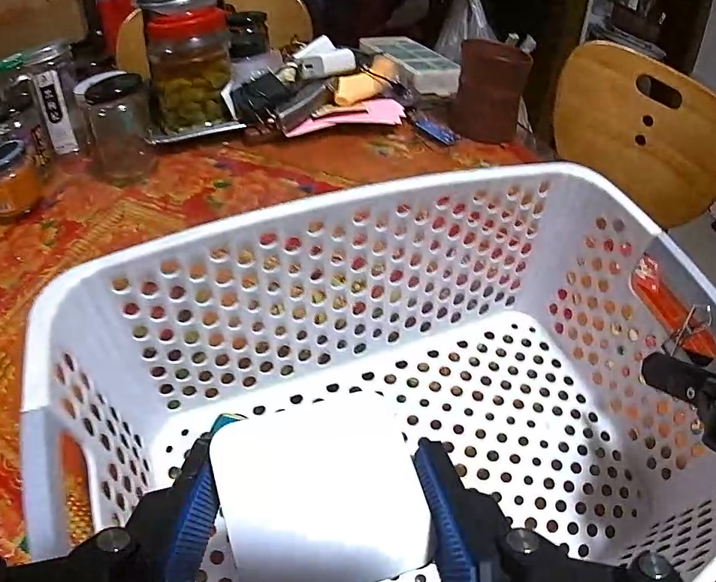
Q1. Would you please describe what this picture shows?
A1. A gripper holds a white rounded-square object over a white basket with many holes, on a table with a patterned orange-red cloth, with jars and assorted items behind it.

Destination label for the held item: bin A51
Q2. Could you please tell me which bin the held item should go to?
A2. Bin A51

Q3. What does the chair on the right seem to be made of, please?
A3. The chair seems to be made of light-coloured wood.

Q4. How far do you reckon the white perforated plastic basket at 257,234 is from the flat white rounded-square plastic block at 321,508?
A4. About 0.137m, straight-line.

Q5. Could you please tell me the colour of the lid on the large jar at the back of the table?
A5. Red

